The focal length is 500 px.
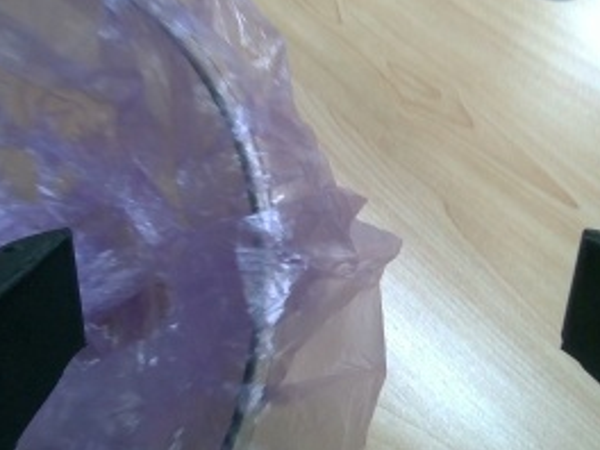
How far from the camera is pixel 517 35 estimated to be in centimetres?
31.5

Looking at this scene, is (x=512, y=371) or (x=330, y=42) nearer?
(x=512, y=371)

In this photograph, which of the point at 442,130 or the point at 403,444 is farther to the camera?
the point at 442,130

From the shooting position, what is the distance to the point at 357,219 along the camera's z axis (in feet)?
0.878

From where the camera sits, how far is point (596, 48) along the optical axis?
1.045ft

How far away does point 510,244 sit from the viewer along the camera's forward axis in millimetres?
274

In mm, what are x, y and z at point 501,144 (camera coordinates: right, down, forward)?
(116, -47, 291)

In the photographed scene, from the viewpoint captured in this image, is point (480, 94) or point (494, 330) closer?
point (494, 330)

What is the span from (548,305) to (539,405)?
0.167 ft

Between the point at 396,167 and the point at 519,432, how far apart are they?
147 mm

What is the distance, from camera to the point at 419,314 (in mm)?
257

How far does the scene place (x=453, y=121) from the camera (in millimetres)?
292

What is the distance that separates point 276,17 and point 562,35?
183 mm

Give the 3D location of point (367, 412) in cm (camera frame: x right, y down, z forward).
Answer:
(3.2, 9.0, 24.1)

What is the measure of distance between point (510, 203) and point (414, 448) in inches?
5.52

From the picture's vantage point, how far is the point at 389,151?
28.2cm

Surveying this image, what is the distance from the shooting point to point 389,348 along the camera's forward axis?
0.820ft

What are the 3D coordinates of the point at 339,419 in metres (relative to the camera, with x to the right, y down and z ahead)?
(0.019, 0.093, 0.239)

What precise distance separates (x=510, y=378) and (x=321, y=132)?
16.1 centimetres

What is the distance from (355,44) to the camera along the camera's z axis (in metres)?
0.301

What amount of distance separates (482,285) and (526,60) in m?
0.148
